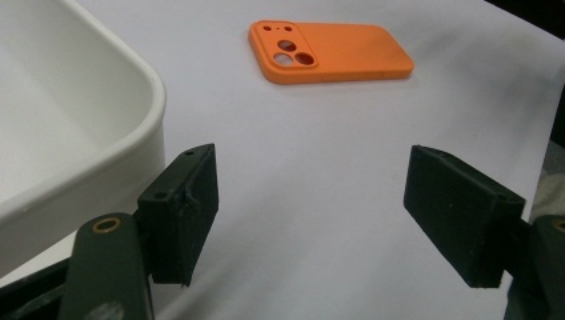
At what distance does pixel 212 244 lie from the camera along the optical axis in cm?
14.9

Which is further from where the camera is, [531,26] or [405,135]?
[531,26]

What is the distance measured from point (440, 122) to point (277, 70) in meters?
0.150

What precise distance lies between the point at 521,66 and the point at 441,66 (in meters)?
0.123

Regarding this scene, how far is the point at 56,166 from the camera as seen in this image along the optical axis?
5.96 inches

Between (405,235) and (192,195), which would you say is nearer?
(192,195)

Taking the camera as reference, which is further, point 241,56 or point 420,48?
point 420,48

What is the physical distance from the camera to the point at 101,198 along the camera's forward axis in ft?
0.221

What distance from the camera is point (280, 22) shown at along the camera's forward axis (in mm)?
270

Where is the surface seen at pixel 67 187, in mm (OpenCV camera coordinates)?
(-46, 6, 62)

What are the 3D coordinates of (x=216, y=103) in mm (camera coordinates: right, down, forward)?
(-47, -40, 209)

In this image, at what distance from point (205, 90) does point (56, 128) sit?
3.75 inches

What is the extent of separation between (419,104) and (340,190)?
0.439 ft

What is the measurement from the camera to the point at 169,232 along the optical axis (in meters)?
0.069

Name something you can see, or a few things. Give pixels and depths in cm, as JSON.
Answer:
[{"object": "case", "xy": [329, 52], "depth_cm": 25.8}]

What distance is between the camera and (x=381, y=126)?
0.764ft

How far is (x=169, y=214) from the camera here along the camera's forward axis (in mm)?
68

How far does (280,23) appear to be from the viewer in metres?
0.268
